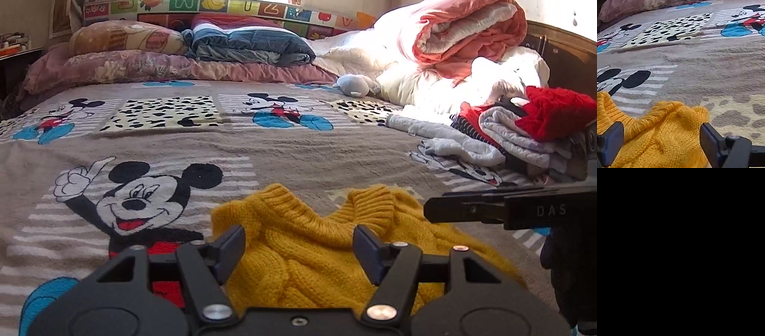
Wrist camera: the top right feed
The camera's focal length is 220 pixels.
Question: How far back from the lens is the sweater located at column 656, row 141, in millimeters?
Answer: 169 millimeters

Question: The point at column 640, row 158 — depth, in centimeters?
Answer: 15.6 centimeters

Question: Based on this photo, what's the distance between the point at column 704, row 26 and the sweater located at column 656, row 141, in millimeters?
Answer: 556 millimeters

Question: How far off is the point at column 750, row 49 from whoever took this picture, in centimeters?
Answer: 42.5 centimeters

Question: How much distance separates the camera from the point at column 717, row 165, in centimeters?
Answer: 9.3 centimeters

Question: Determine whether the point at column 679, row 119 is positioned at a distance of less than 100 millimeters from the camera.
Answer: No

